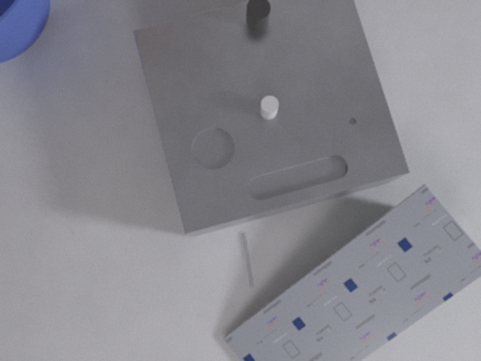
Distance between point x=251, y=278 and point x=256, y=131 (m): 0.153
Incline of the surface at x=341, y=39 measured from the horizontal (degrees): 0
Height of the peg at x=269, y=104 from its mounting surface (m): 0.022
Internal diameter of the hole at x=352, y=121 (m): 0.007
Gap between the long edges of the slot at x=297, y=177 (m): 0.022
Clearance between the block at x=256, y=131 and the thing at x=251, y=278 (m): 0.010
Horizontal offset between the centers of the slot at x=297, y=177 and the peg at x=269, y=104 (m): 0.067
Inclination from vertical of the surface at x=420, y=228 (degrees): 74
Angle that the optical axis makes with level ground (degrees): 82
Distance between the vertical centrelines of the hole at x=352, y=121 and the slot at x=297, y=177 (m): 0.073
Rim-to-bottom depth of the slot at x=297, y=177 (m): 0.007
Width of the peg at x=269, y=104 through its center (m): 0.015
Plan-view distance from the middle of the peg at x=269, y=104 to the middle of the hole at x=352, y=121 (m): 0.077
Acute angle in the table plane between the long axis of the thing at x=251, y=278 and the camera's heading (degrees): 9
